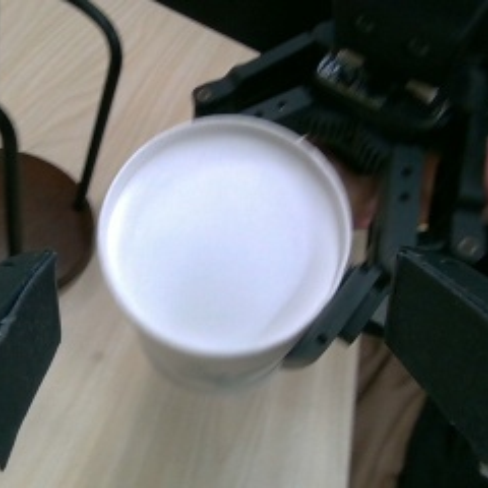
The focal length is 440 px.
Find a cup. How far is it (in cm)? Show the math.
Position in the image: (224, 228)
Edges: (122, 171), (314, 318)
Size in pixels = sqrt((314 - 122)^2 + (318 - 171)^2) = 242 px
Real size: about 5.1 cm
Depth = focal length * real size / size in pixels = 440 * 5.1 / 242 = 9.3 cm
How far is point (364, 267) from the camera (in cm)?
14.1
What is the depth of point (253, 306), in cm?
8.9
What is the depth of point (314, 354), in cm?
12.8
